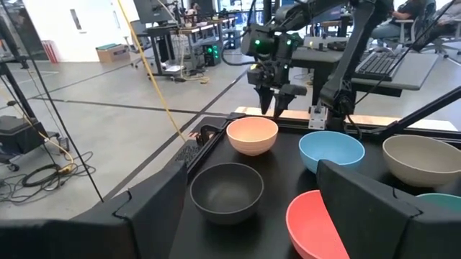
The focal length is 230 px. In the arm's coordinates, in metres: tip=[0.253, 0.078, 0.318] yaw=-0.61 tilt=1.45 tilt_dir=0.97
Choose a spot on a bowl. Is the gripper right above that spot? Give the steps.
Bowl: at (227, 186)
Going straight down, the gripper lands: below the image
Error right in the image ≈ -0.045 m
Error up in the image ≈ 0.335 m
Image right, in the arm's axes = (cos(yaw), sin(yaw)) = (cos(-0.61), sin(-0.61)) = (0.820, -0.573)
Image up, in the arm's axes = (-sin(yaw), cos(yaw)) = (0.573, 0.820)
Move = error right × image right + error up × image up = -0.045 × (0.820, -0.573) + 0.335 × (0.573, 0.820) = (0.155, 0.300) m
Goal = tip + move = (0.253, 0.078) + (0.155, 0.300) = (0.408, 0.378) m
Length of the move = √(0.155² + 0.300²) = 0.338 m
Lined up (within 0.02 m)? 0.338 ≥ 0.02, so no
